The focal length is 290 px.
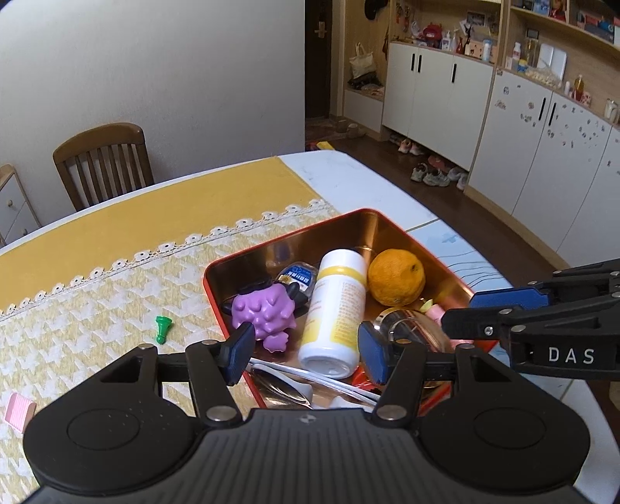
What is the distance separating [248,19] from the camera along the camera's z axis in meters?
0.813

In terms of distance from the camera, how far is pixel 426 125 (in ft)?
6.386

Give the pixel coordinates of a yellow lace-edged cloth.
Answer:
(155, 216)

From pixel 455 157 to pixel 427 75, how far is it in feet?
2.171

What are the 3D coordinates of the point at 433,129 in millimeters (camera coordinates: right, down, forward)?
(968, -983, 1912)

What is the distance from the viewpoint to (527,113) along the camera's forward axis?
3.853ft

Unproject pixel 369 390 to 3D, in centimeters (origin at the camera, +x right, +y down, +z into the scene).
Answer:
(4.6, 9.8, 19.6)

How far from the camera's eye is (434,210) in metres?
1.718

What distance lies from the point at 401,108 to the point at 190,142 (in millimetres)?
1818

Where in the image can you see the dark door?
[317, 57]

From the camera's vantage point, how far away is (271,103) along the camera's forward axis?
1105 millimetres

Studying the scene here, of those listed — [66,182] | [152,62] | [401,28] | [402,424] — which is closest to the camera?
[402,424]

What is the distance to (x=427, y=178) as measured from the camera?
1.923 meters

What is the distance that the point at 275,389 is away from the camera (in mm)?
184

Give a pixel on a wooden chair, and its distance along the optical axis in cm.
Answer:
(104, 162), 85.0 cm

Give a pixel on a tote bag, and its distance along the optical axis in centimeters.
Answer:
(362, 64), 242.4 centimeters

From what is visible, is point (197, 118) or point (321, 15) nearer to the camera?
point (197, 118)

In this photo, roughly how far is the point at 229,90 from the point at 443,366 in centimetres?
119.3

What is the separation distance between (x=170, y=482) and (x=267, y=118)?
50.67 inches

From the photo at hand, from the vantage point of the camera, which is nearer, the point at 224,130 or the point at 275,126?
the point at 224,130

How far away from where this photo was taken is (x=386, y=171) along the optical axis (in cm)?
208.1
